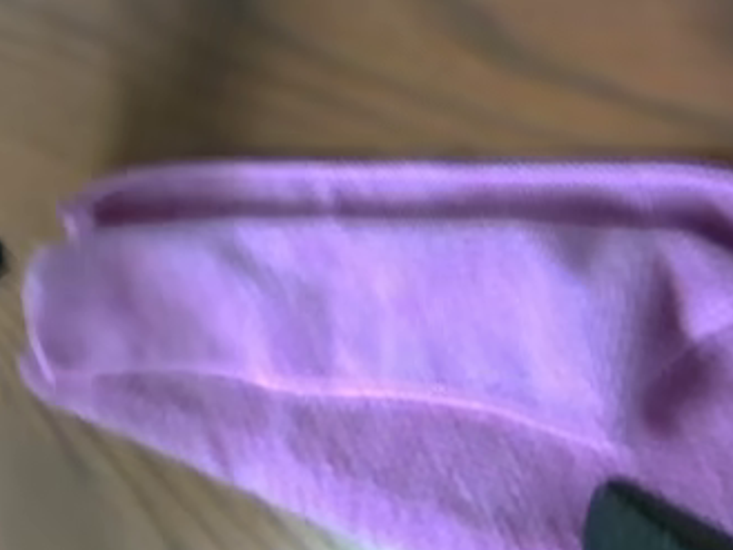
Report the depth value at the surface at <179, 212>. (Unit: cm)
30.5 cm
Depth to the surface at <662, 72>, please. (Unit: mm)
212 mm
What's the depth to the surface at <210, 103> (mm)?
313 mm
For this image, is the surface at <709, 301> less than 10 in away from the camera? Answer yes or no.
Yes
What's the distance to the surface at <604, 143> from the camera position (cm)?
21.9 cm
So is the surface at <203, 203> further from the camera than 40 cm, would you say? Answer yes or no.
No
